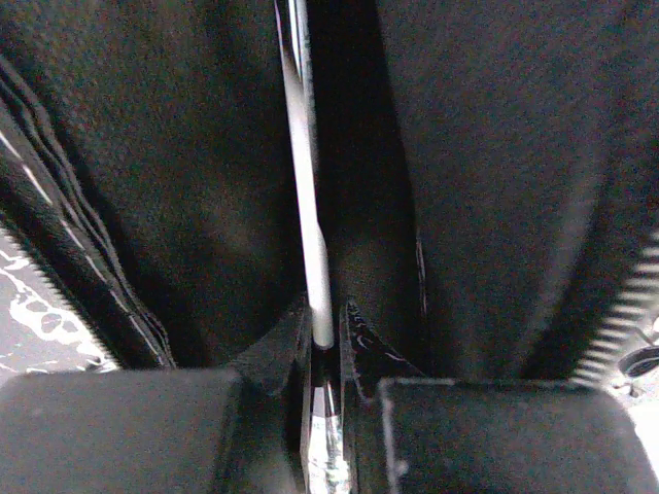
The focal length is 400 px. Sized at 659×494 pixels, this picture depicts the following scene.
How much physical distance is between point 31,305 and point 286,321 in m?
0.196

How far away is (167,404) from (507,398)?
28 mm

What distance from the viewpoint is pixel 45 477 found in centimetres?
2.9

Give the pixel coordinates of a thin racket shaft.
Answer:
(307, 197)

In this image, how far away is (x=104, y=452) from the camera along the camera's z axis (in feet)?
0.097

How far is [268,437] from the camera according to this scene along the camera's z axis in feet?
0.170

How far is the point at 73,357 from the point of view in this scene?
23.9cm

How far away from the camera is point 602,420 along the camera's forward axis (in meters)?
0.032

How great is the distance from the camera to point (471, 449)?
33 mm

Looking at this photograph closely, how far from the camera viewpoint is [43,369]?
0.241 meters

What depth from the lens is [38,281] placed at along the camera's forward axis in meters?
0.220

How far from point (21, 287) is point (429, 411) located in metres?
0.256

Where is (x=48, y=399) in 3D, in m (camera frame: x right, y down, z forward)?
(-0.023, 0.012, 0.032)

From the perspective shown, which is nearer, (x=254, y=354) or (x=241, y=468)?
(x=241, y=468)

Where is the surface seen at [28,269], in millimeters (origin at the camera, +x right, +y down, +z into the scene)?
(-166, 10, 217)

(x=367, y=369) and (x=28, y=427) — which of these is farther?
(x=367, y=369)

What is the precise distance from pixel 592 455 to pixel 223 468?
1.12 inches
